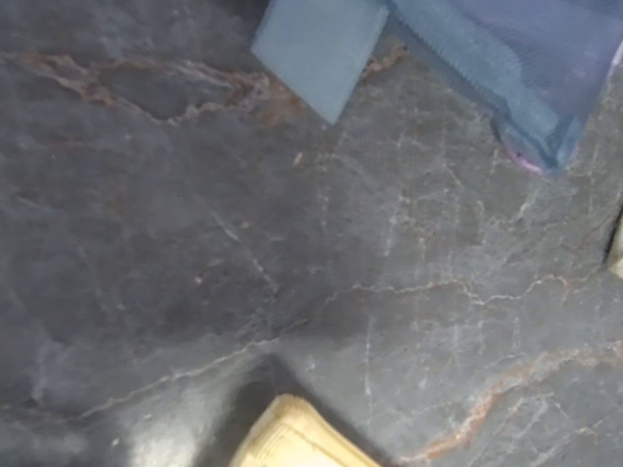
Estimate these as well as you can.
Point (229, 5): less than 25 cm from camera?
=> yep
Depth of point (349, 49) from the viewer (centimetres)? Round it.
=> 10
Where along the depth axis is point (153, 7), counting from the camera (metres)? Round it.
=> 0.10
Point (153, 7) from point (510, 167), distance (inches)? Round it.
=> 4
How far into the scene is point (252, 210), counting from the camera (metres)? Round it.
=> 0.11
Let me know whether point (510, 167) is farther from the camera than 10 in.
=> nope
